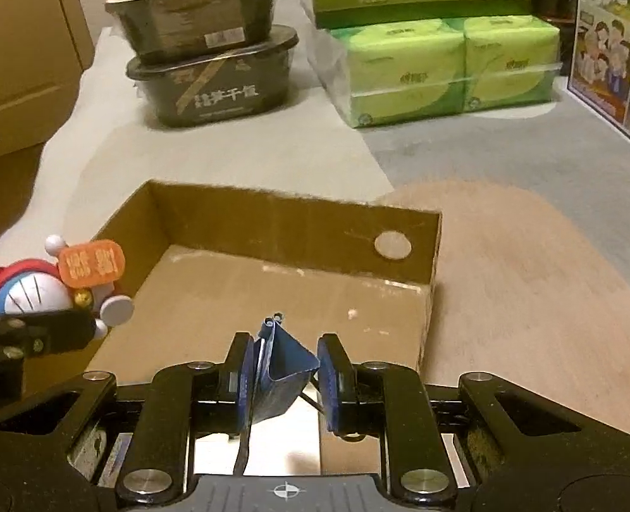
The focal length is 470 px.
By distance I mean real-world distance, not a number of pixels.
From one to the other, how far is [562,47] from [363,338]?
1.600 ft

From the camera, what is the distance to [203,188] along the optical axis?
32.0 cm

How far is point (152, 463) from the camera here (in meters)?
0.061

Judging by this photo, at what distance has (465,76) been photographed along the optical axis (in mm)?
464

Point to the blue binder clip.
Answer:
(280, 373)

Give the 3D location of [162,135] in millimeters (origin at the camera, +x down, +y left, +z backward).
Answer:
(-143, 181, -531)

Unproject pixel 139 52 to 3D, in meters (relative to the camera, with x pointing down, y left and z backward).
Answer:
(-0.235, 0.202, -0.486)

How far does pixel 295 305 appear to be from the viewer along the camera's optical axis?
31.8cm

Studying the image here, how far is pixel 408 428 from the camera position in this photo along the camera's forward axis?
0.074 metres

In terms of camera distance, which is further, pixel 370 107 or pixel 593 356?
pixel 370 107

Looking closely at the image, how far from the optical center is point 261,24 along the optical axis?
0.489 m

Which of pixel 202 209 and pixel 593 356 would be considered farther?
pixel 202 209

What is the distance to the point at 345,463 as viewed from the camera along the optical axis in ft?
0.770

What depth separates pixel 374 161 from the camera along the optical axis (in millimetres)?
442

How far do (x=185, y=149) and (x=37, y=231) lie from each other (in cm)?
18.5

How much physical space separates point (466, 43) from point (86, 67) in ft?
4.996

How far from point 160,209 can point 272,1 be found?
0.299 m
